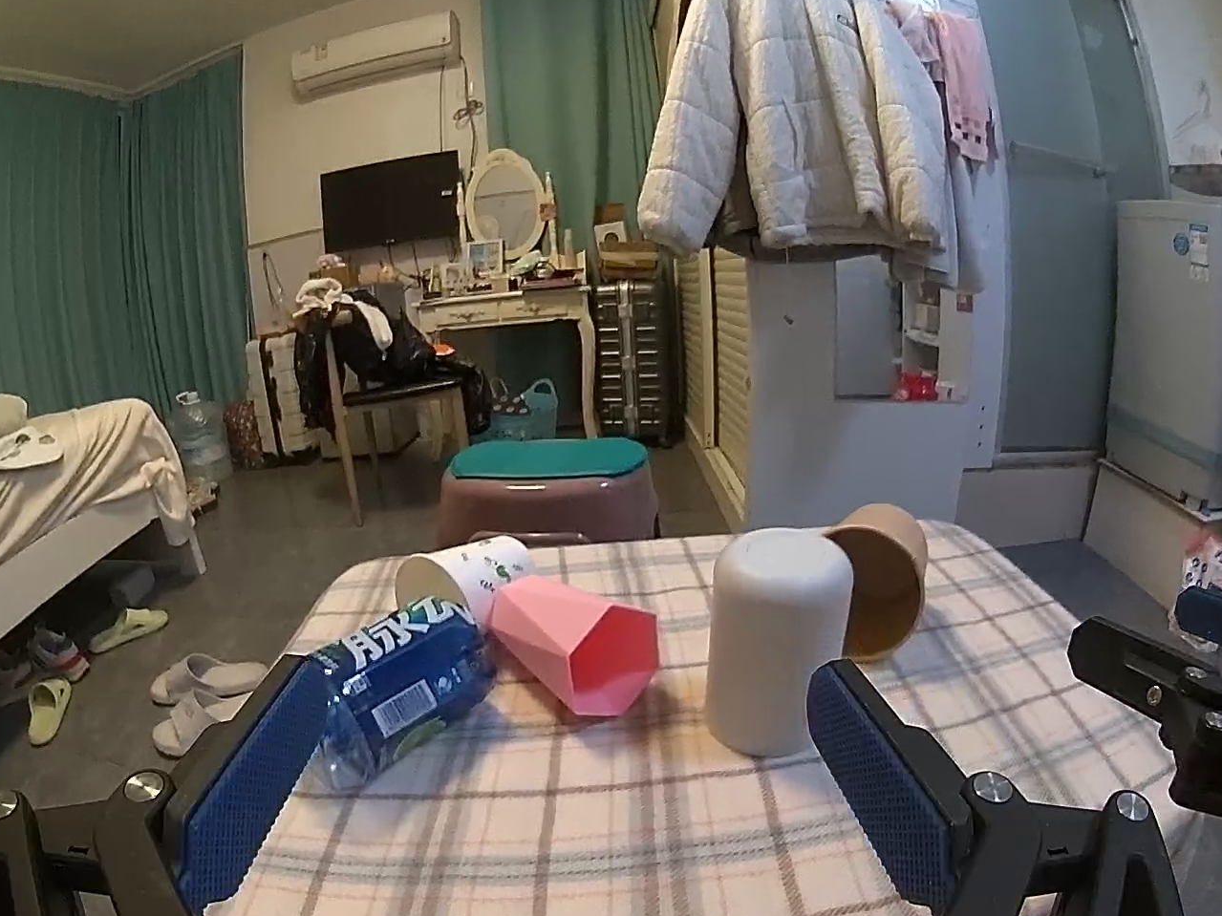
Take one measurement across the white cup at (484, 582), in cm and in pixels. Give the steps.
Physical size: about 9.7 cm
Edges: (397, 603), (534, 571)
Size in the image = sqrt((534 - 397)^2 + (603 - 571)^2) = 141 px
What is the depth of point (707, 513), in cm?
183.3
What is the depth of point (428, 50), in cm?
219.2
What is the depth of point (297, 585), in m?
1.55
